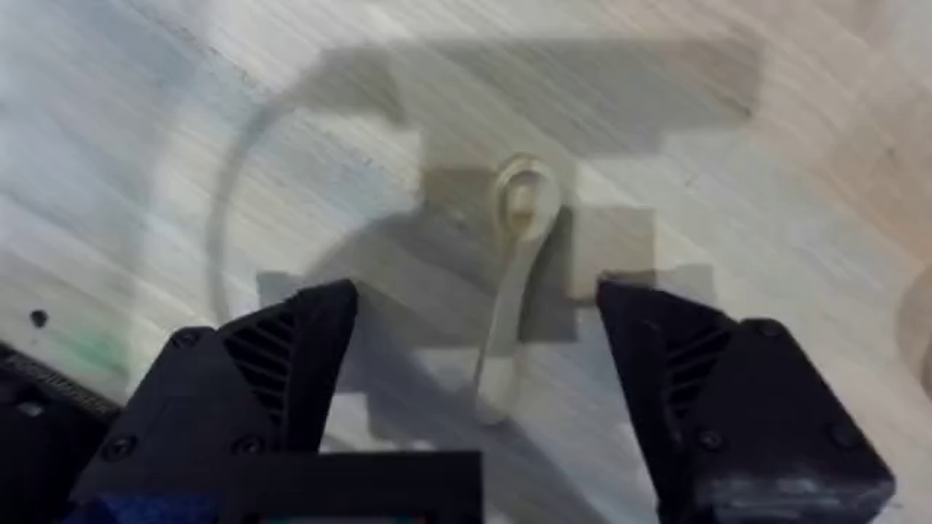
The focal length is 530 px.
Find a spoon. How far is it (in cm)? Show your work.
Pixel: (513, 286)
Endpoints: (476, 406), (535, 158)
Size in pixels = √((535 - 476)² + (406 - 158)²) = 255 px
Actual size ≈ 10.6 cm
Depth = focal length · actual size / size in pixels = 530 · 10.6 / 255 = 22.0 cm
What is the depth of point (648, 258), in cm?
20.9
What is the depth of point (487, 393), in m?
0.224
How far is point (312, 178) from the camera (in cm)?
20.0
